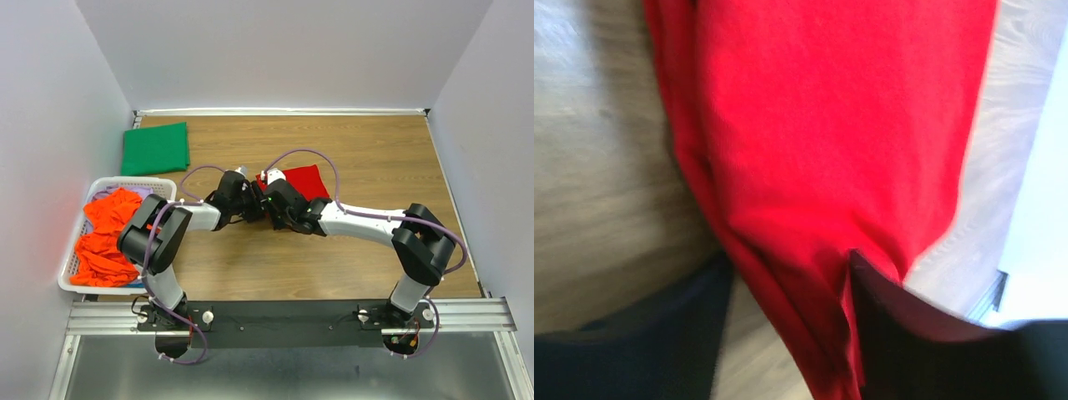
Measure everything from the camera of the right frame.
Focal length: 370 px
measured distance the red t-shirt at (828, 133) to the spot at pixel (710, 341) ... 9 cm
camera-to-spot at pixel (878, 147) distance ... 17 cm
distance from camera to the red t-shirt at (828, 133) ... 14 cm
